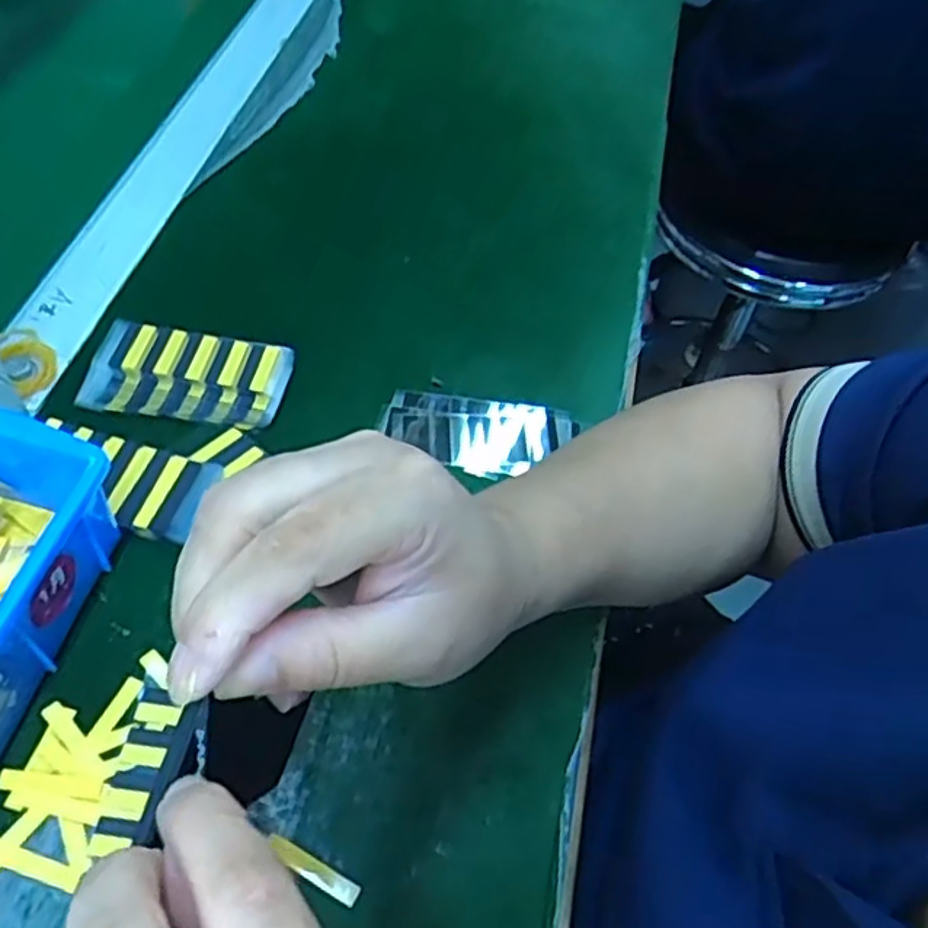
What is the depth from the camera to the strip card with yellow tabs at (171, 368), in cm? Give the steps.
Opposite edges: (90, 363), (285, 393)
True size across the view ≈ 10.2 cm
Apparent size = √((285 - 90)² + (393 - 363)²) = 197 px
Focal length ≈ 810 px
Distance = focal length × true size / apparent size = 810 × 10.2 / 197 = 41.9 cm
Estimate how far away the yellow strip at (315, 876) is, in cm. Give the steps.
Opposite edges: (269, 839), (357, 898)
True size across the view ≈ 4.0 cm
Apparent size = √((357 - 269)² + (898 - 839)²) = 106 px
Distance = focal length × true size / apparent size = 810 × 4.0 / 106 = 30.6 cm
